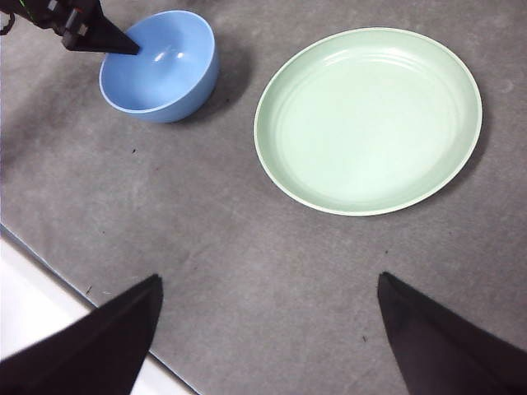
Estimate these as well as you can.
Given the gripper's current pointing direction, how far ahead of the fingertips is the plate located at <368, 119> in meters?

approximately 0.254 meters

How close are the fingertips to the bowl located at <160, 84>, distance-wise in meters?

approximately 0.388 meters

If I want the jaws centered on the plate located at <368, 119> vertically in the wrist view, how far up or down do I go in meters?

up 0.012 meters

is the plate located at <368, 119> more right than the gripper fingers
Answer yes or no.

yes

